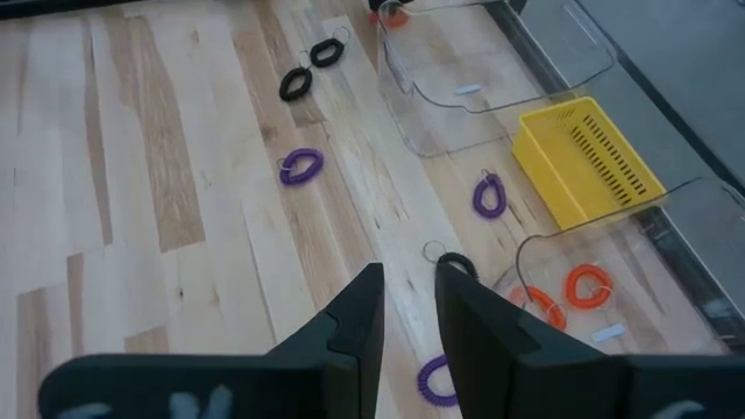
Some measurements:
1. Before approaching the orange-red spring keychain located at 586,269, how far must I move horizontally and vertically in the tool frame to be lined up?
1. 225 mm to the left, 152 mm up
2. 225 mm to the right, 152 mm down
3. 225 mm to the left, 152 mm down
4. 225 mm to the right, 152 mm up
2
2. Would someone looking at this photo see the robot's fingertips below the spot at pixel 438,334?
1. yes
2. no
2
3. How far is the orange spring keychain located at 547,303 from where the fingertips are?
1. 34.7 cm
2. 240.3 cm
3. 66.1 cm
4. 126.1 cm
1
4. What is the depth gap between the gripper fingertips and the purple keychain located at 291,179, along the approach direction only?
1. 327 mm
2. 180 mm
1
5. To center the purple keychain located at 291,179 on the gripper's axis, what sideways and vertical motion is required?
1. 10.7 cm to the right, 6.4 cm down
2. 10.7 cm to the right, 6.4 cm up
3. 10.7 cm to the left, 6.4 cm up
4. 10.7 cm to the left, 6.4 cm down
4
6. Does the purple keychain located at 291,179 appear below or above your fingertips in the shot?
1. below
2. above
2
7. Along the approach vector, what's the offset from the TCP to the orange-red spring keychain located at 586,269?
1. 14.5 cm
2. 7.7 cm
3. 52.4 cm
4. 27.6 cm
4
